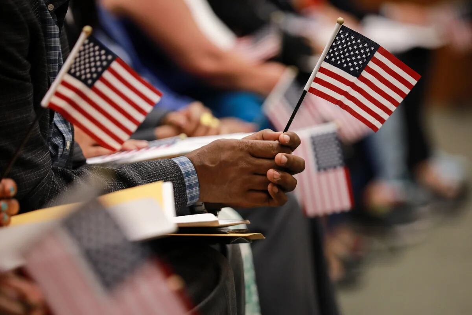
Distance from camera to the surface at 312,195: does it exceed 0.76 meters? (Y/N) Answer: Y.
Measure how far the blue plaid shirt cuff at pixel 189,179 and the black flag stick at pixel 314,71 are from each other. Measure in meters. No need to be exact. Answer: Around 0.23 meters.
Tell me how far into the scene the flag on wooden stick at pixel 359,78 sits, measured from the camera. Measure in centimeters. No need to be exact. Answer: Around 120 centimeters.
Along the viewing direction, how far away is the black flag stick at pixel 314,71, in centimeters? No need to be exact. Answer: Around 117 centimeters.
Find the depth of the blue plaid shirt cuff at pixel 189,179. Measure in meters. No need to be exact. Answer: Around 1.21 meters.
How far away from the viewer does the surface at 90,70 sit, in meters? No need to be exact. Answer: Around 1.15 meters.
